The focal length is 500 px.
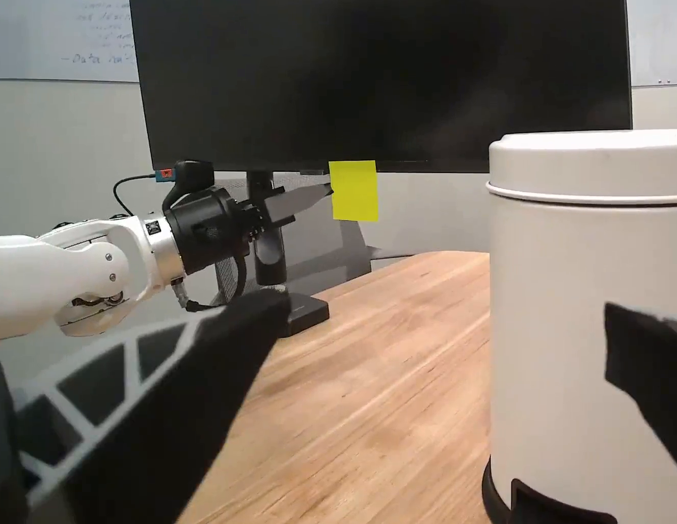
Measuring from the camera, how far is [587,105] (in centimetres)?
40.6

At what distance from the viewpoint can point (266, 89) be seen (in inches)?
26.58

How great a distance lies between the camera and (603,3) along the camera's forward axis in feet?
1.198

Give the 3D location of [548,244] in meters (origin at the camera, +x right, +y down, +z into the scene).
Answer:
(0.112, -0.007, 0.257)

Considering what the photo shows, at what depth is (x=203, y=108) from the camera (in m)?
0.777

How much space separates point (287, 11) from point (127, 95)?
56.93 inches

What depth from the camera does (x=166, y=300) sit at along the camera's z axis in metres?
2.044

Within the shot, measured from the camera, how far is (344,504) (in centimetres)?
39.0

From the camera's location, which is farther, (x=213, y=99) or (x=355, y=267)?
(x=355, y=267)

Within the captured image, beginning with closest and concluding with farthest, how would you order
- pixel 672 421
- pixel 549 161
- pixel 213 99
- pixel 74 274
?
pixel 672 421, pixel 549 161, pixel 74 274, pixel 213 99

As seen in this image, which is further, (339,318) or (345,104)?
(339,318)

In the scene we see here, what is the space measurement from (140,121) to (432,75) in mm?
1654

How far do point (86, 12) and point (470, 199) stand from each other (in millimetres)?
2282

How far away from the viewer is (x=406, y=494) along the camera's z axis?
392 mm

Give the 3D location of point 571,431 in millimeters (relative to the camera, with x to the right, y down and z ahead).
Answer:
(129, 100, 272)

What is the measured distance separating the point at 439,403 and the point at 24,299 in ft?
1.250

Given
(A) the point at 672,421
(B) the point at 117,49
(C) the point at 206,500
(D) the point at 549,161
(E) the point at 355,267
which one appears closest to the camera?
(A) the point at 672,421

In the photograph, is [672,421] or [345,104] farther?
[345,104]

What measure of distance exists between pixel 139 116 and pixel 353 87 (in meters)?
1.553

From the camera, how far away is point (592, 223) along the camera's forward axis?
0.237 m

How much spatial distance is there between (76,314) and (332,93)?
0.362 metres

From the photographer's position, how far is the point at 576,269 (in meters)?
0.248

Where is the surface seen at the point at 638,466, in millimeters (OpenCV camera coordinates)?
(163, 121, 257)
